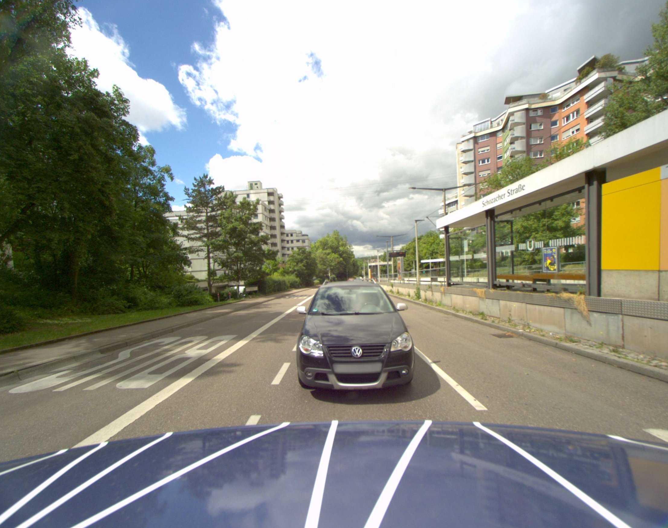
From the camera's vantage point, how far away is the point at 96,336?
8347mm

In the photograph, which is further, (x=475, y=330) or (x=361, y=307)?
(x=475, y=330)

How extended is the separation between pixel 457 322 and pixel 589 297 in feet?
14.5

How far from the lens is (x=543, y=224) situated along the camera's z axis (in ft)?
104

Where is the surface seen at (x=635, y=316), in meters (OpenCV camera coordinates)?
(4.89, 0.87, 4.39)

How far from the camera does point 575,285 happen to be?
230 inches

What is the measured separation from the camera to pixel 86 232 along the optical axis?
10186 mm

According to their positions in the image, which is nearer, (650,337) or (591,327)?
(650,337)

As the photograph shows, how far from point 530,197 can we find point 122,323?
1396cm

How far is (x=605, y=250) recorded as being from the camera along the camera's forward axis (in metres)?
4.98

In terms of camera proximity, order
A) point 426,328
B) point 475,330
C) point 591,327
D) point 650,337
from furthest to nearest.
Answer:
1. point 426,328
2. point 475,330
3. point 591,327
4. point 650,337

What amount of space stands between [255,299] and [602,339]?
72.9ft

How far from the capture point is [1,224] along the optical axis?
7.86m

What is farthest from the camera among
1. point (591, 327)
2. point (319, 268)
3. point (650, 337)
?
point (319, 268)

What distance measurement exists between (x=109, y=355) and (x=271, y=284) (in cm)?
2354

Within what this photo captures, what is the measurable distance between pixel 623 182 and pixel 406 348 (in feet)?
20.1

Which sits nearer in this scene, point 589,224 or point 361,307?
point 361,307

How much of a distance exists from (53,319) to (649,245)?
18.8m

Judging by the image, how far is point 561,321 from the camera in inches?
232

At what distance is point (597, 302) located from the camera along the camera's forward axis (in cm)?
517

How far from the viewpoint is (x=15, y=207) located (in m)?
8.56

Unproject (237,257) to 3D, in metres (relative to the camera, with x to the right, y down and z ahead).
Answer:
(-8.21, -0.46, 23.76)

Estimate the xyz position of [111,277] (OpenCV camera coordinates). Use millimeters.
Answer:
(-12961, 852, 16132)
